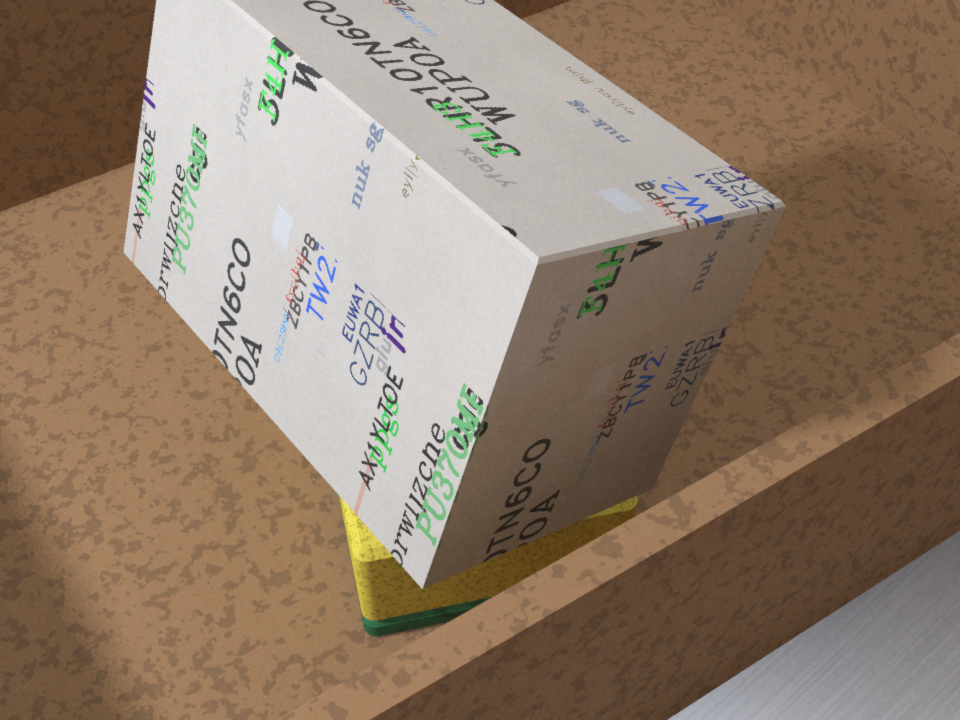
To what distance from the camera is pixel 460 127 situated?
229mm

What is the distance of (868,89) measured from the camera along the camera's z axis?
428 millimetres

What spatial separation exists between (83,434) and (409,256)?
15.5cm

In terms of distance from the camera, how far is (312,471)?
12.98 inches

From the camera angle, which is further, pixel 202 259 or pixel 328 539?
pixel 328 539

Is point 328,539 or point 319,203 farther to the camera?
point 328,539

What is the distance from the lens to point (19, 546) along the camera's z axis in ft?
1.033

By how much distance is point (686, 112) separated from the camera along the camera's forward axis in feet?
1.425

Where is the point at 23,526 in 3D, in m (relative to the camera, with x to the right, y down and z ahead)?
(-0.115, 0.042, 0.319)

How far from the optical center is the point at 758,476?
0.776ft

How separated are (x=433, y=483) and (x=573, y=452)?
32 millimetres

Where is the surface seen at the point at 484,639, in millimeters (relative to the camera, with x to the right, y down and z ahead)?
(1, 47, 214)

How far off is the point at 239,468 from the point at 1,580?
63 mm

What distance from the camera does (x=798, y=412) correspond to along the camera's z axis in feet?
1.121

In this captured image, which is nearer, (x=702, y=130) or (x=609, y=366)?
(x=609, y=366)

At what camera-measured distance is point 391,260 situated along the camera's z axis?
0.740ft

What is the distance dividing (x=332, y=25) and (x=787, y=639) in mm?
172
